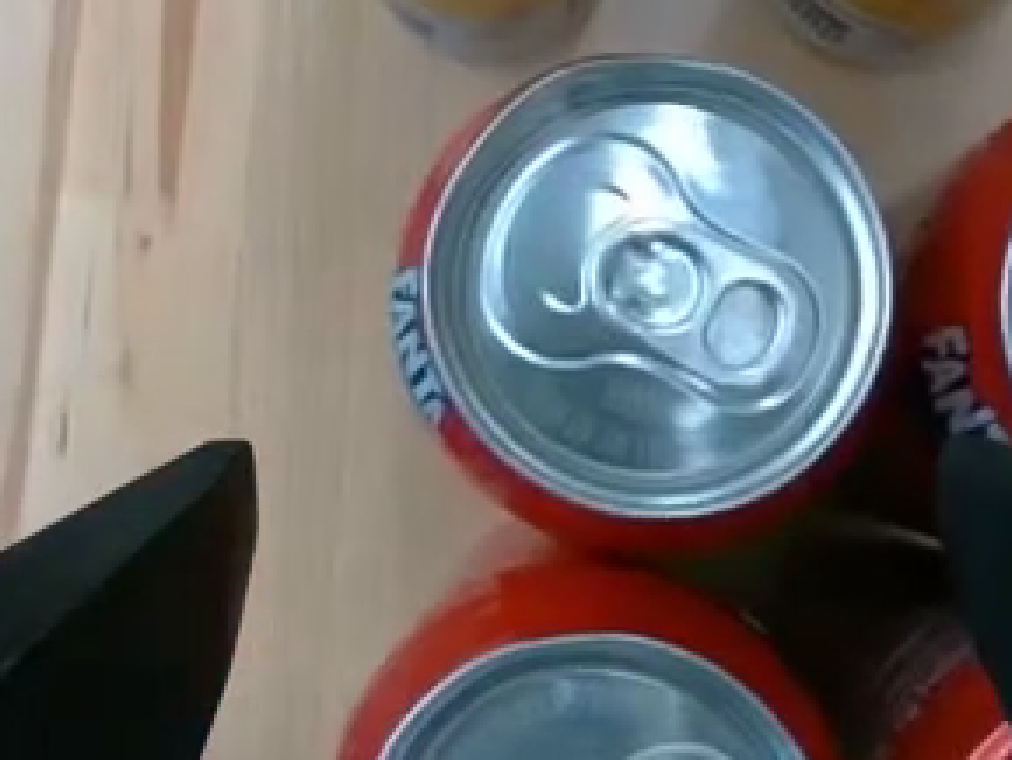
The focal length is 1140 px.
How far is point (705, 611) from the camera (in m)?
0.133
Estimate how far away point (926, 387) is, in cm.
14.3
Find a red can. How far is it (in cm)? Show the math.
Position in the image: (586, 730)
Edges: (344, 737), (831, 737)
Size in the image = 831 - 344 = 487 px
Physical size ≈ 5.6 cm
Depth = focal length × physical size / size in the image = 1140 × 5.6 / 487 = 13.1 cm
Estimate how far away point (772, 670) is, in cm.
12.9
